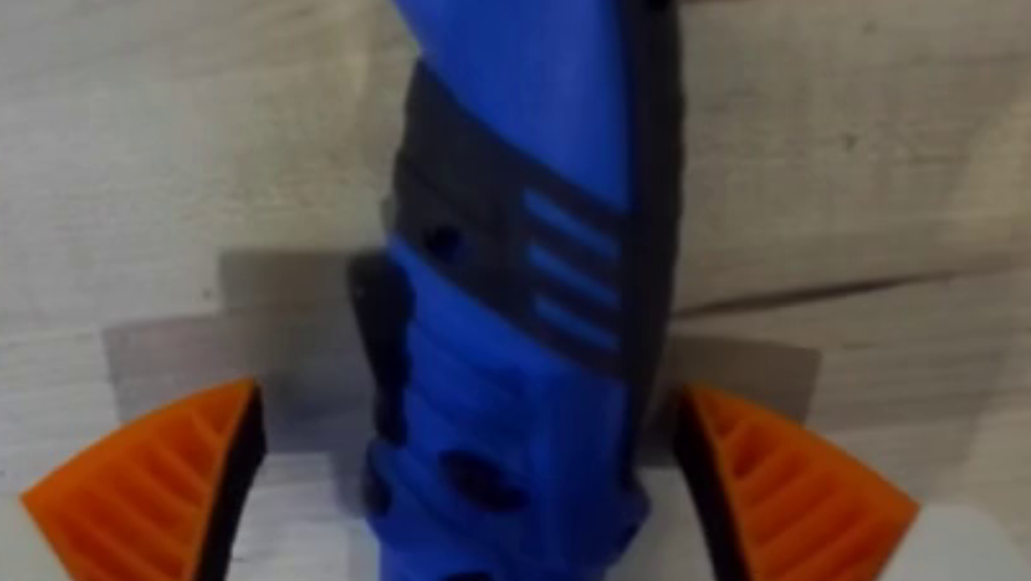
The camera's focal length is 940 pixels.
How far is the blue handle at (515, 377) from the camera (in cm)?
18.2
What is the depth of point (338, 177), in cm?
17.8
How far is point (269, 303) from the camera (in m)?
0.192
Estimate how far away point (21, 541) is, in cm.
15.0
